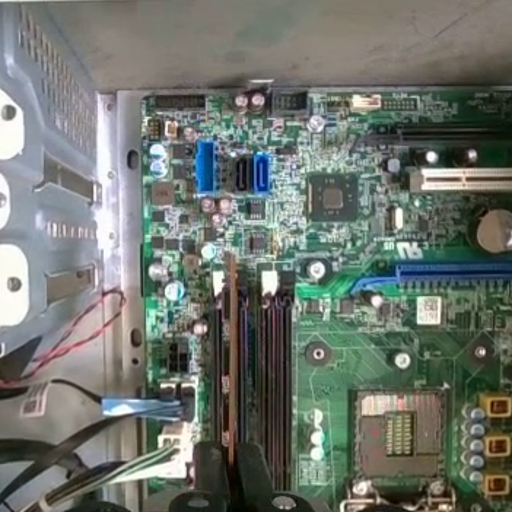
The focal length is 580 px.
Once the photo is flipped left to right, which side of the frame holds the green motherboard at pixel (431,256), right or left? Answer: left
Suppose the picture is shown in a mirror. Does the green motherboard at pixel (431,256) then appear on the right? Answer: no
